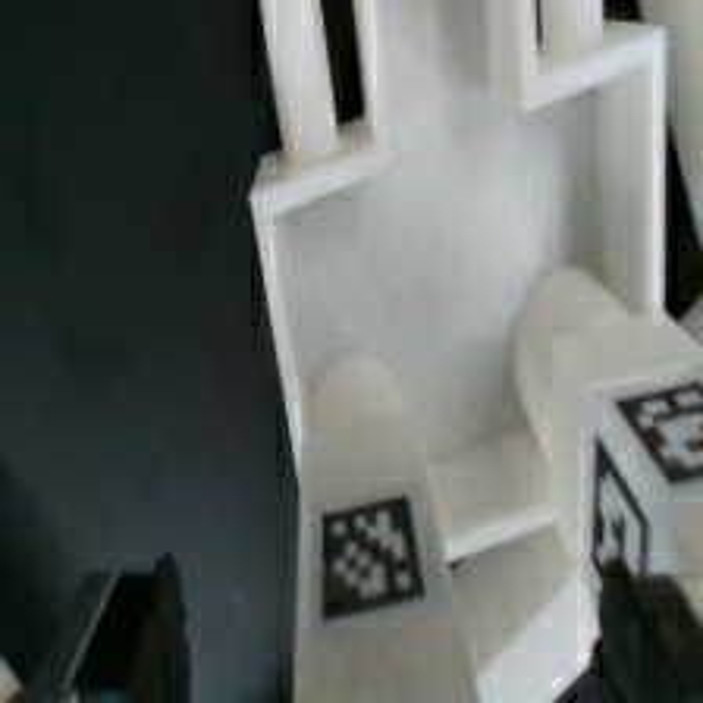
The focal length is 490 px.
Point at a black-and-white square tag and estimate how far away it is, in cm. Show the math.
Position in the image: (368, 553)
Edge pixels: (324, 565), (416, 547)
Apparent size = √((416 − 324)² + (565 − 547)²) = 94 px
Physical size ≈ 1.9 cm
Depth = focal length × physical size / apparent size = 490 × 1.9 / 94 = 9.9 cm
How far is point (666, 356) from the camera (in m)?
0.119
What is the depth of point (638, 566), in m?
0.099
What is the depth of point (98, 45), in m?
0.136
